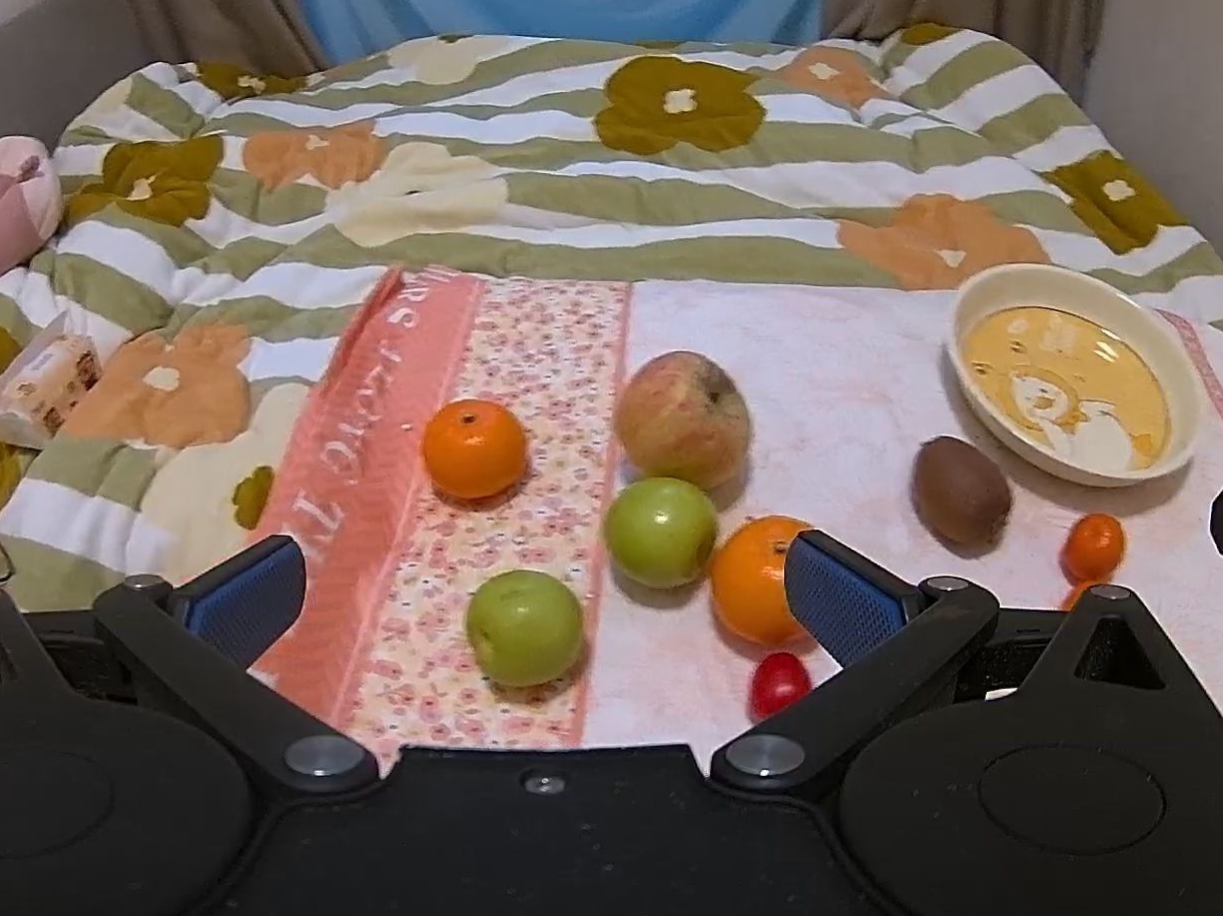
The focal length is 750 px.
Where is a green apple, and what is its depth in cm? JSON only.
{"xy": [527, 623], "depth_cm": 31.2}
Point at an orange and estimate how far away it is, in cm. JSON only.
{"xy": [471, 446], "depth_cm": 39.6}
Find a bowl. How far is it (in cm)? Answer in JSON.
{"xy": [1000, 288], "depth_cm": 46.2}
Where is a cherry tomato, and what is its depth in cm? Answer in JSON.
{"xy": [783, 682], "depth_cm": 29.4}
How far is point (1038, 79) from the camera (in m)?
1.00
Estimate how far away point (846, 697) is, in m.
0.07
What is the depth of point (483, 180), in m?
1.00
